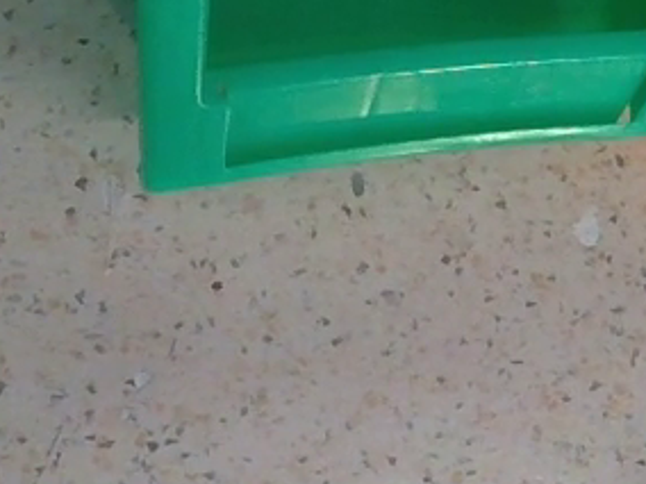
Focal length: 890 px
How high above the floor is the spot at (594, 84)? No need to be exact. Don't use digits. Four centimetres
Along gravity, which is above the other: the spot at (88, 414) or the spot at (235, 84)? The spot at (235, 84)
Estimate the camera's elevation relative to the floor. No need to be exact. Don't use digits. Twenty centimetres
